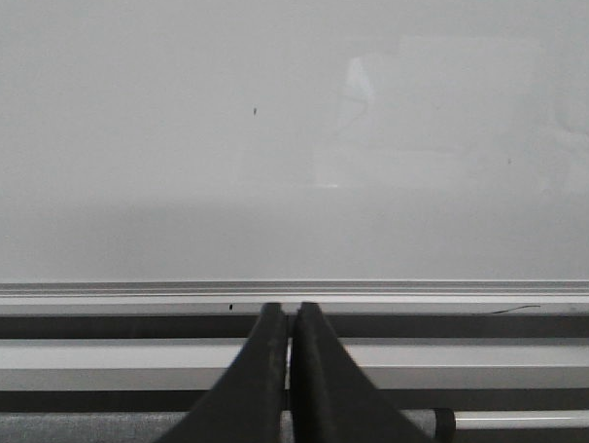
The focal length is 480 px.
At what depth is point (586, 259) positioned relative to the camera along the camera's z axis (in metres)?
0.234

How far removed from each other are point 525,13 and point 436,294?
0.441 ft

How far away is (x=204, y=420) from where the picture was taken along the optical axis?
0.223 ft

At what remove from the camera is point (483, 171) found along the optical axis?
20.8 cm

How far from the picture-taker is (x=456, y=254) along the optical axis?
235 millimetres

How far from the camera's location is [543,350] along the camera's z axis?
28.1 cm

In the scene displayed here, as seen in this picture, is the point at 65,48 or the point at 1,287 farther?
the point at 1,287

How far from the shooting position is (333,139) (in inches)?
7.87

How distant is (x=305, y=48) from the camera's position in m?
0.180

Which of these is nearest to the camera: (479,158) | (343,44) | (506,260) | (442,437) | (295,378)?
(295,378)

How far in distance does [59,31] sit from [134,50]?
0.029 metres

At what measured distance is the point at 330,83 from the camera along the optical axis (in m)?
0.186

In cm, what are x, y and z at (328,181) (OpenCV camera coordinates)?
(1.5, -1.8, 21.2)

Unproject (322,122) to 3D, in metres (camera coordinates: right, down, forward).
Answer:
(0.011, -0.041, 0.196)

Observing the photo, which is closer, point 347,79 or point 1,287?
point 347,79

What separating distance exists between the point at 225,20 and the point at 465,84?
9.5 cm

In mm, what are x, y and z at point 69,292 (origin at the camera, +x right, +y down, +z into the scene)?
(-116, 37, 251)

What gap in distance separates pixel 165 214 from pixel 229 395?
0.525 ft

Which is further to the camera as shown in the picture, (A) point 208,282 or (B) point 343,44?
(A) point 208,282

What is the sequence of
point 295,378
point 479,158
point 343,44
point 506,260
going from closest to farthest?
point 295,378
point 343,44
point 479,158
point 506,260

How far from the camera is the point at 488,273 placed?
0.243 meters

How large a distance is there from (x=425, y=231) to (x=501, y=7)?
0.327ft

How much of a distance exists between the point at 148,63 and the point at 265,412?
154 millimetres
